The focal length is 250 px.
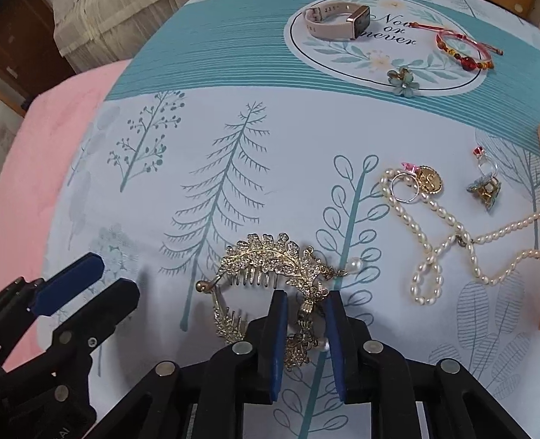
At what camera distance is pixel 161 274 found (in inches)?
6.20

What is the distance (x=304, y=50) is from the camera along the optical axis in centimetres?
18.8

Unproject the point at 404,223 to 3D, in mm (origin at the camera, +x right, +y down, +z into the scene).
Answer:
(74, 2, 126)

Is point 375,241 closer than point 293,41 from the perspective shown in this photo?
Yes

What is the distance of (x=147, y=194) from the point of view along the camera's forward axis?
0.181 meters

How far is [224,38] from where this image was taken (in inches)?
8.91

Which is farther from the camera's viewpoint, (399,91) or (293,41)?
(293,41)

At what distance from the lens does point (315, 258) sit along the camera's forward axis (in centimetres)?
13.1

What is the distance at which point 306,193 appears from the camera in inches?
5.76

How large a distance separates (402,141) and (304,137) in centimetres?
6.4

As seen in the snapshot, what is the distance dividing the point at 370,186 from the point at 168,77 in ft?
0.766

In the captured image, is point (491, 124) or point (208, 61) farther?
point (208, 61)

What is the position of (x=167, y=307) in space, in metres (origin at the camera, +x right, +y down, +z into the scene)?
(-0.068, 0.056, 0.150)

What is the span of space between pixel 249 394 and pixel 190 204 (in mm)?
128

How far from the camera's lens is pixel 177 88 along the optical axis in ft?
0.704

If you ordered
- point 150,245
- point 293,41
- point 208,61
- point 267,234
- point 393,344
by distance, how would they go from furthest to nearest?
point 208,61 > point 293,41 > point 150,245 > point 267,234 > point 393,344

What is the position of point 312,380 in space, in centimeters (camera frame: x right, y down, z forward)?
(2.0, 8.6, 11.5)

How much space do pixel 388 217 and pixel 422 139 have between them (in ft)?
0.200

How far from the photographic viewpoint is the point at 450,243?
0.115 meters

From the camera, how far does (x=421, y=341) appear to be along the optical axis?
105mm

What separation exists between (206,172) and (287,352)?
12.5 centimetres

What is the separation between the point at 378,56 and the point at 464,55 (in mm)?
93

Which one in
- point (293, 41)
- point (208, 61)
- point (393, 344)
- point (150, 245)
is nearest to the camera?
point (393, 344)
